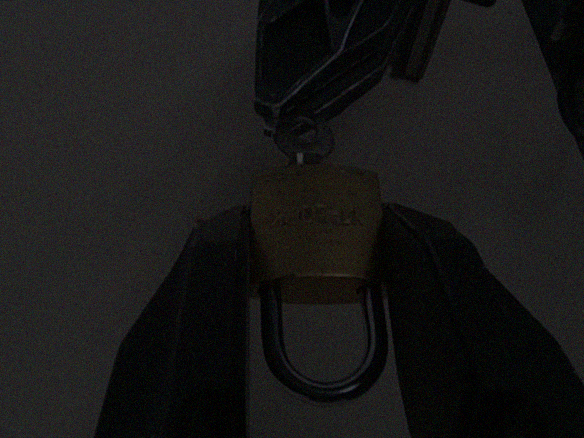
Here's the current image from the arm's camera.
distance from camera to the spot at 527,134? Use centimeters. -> Approximately 25.7cm.
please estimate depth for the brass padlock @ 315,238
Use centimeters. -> Approximately 9.2cm.
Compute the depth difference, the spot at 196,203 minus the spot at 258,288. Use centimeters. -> Approximately 11.7cm.
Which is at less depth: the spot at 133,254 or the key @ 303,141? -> The key @ 303,141.
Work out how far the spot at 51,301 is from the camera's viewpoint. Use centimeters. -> Approximately 18.7cm.
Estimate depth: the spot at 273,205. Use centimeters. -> Approximately 9.7cm.
